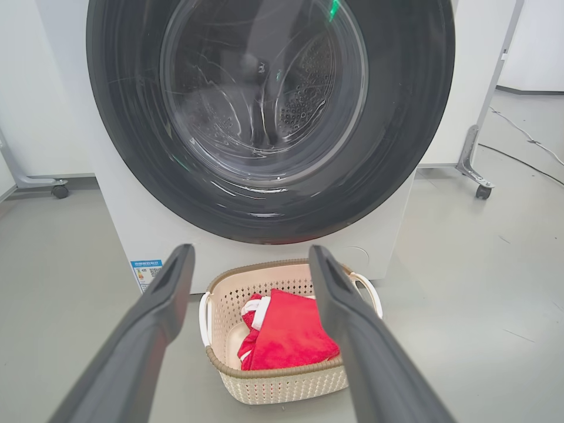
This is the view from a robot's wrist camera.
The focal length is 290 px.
[INFO] the spot at 516,110 distance from lens: 223 centimetres
[INFO] the spot at 20,132 rearward offset from the spot at 418,60: 58 centimetres
[INFO] farther from camera (the spot at 100,26 vs the spot at 324,93): the spot at 324,93
[INFO] farther from viewpoint the spot at 22,321 vs the spot at 513,399: the spot at 22,321
[INFO] true distance the spot at 513,399 to the spot at 100,26: 84 centimetres
[INFO] spatial distance the spot at 22,321 to the spot at 324,93: 78 centimetres
